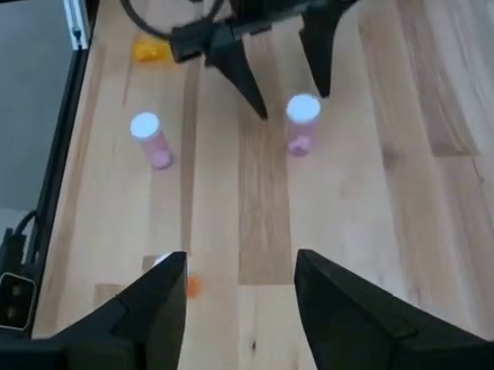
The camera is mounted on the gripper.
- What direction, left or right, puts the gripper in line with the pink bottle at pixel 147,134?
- Left, judging by the image.
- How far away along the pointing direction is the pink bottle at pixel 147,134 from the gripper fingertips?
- About 8.7 inches, forward only.
